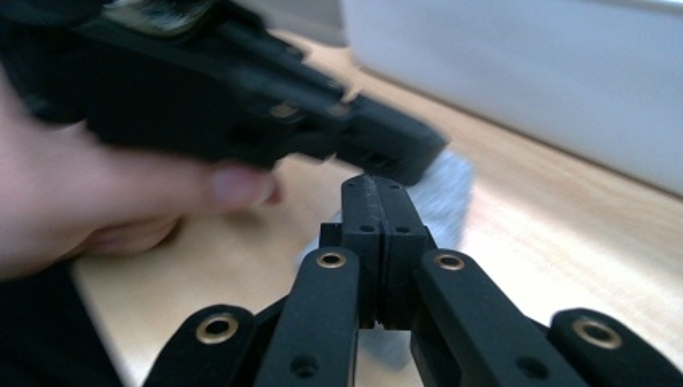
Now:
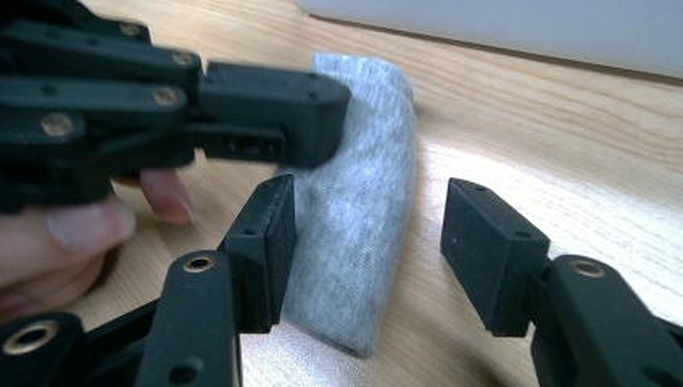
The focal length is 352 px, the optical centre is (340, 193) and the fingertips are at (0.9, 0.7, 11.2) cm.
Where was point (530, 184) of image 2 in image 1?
[515, 219]
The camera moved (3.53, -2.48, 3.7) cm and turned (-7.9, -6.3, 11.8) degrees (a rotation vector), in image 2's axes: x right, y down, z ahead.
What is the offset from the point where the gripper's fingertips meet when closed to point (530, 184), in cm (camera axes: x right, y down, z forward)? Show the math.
Same point in image 1: (515, 219)
Lens distortion: small
Without the rotation = (515, 219) rotated by (7.9, 6.3, -11.8) degrees = (564, 128)
Disparity in y = 128 - 184 = -56 px
Pixels from centre = 128 - 193 = -65 px
Depth = (focal length × move down - pixels from centre × move ahead) / disparity = (352 × (-2.48) - (-65) × 3.7) / (-56) = (-872.96 - (-240.5)) / (-56) = -632.46 / (-56) = 11.3 cm
Right of the camera = (x - centre x) × depth / focal length = (530 - 340) × 11.3 / 352 = 6.1 cm
Down from the camera = (y - centre y) × depth / focal length = (184 - 193) × 11.3 / 352 = -0.3 cm
From the fingertips = (right, down, depth) - fingertips = (6.1, -0.3, 11.3) - (0.9, 0.7, 11.2) = (5.2, -1.0, 0.1) cm
Between the fingers? no
